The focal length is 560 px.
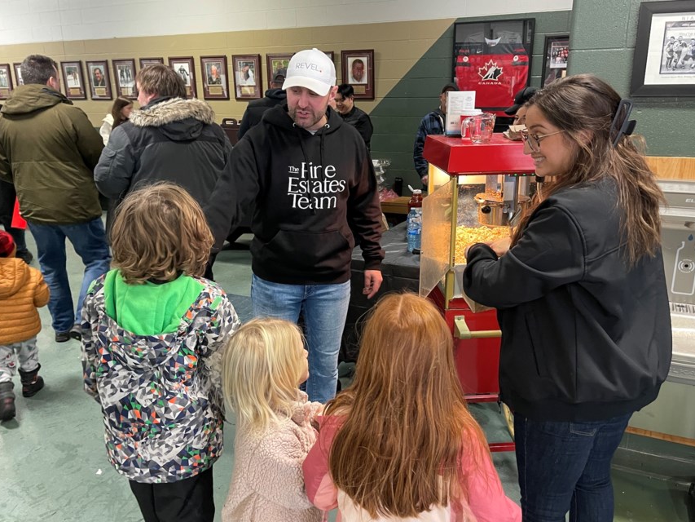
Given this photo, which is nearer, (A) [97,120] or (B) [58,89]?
(B) [58,89]

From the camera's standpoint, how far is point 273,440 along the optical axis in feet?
4.55

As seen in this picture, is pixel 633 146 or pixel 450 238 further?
pixel 450 238

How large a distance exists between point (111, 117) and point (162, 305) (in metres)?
4.46

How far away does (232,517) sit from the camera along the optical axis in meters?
1.48

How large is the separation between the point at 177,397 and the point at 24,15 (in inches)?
325

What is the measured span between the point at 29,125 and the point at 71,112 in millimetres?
246

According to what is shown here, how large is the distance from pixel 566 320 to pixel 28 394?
2908 millimetres

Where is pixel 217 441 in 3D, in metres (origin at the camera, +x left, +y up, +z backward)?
(0.38, -0.53, -1.64)

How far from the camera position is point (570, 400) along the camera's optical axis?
1.35 meters

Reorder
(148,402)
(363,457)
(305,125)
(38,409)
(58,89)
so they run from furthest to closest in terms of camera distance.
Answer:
(58,89)
(38,409)
(305,125)
(148,402)
(363,457)

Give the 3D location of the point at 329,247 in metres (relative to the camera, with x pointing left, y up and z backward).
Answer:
(0.07, 0.05, -2.16)

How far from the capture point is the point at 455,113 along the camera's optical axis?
7.15 feet

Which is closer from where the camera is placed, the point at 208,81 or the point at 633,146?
the point at 633,146

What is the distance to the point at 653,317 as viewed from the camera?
1.38 metres

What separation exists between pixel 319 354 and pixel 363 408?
1.15 metres

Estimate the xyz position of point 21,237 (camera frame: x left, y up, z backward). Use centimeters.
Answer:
(313, 22, -535)

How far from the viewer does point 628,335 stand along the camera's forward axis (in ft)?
4.39

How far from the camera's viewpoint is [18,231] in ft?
17.4

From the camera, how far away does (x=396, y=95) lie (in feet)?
19.5

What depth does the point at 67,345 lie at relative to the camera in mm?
3680

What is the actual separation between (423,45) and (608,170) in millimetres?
4799

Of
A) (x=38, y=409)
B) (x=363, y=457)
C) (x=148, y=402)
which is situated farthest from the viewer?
(x=38, y=409)
